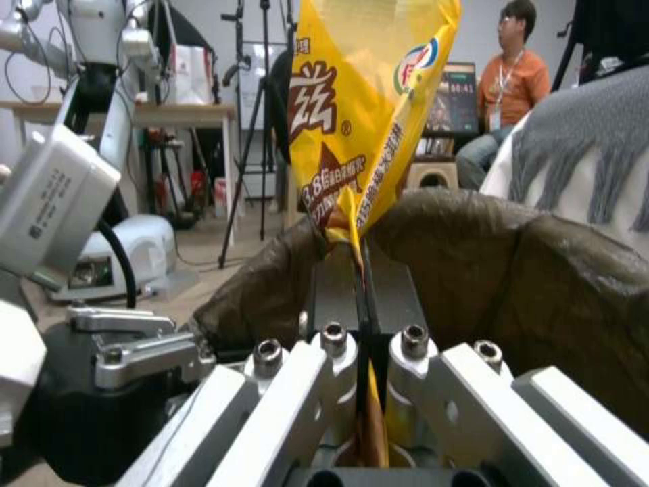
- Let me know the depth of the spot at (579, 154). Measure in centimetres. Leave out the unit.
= 46.8
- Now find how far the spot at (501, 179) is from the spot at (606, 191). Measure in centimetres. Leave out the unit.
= 18.2
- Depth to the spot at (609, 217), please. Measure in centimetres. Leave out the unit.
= 42.1
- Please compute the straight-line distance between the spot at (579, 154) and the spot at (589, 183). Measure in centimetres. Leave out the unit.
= 3.8
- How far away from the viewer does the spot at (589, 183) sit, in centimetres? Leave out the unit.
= 45.0
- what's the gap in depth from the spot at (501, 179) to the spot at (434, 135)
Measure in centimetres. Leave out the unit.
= 123.2
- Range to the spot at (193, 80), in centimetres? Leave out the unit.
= 197.9
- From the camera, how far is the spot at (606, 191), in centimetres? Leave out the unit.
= 42.5
